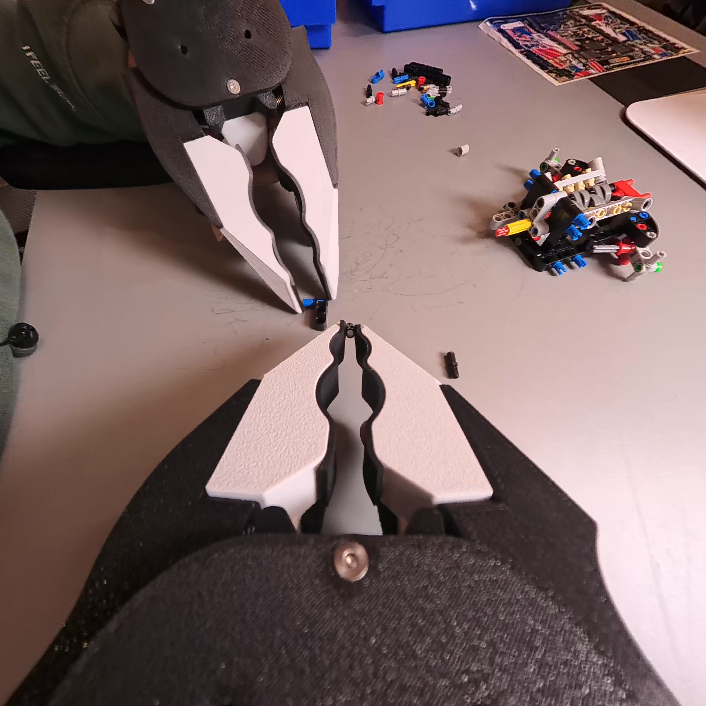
the surface at (349, 291) depth (from camera): 20.5 cm
the surface at (288, 556) depth from viewpoint: 5.0 cm
the surface at (45, 111) observed depth: 22.9 cm
farthest of the surface at (379, 184) and the surface at (99, 481): the surface at (379, 184)
front-most of the surface at (496, 75), the surface at (298, 462): the surface at (298, 462)
est. distance the surface at (99, 481) to the surface at (45, 111): 28.5 cm
estimated 3D distance, the surface at (496, 75) to the surface at (379, 184): 23.1 cm
